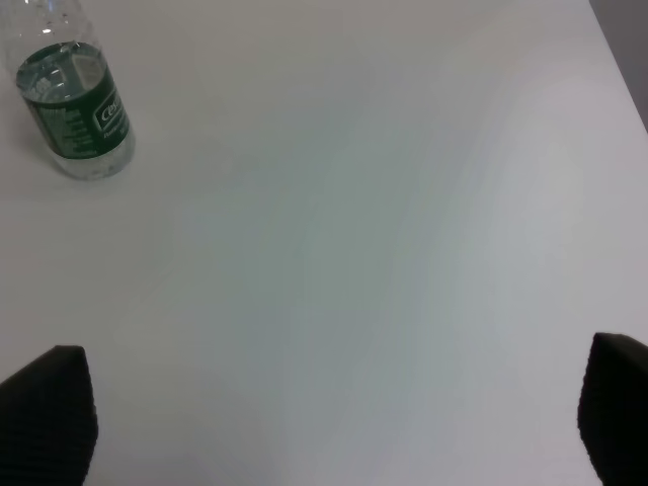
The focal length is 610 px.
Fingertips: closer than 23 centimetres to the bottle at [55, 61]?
no
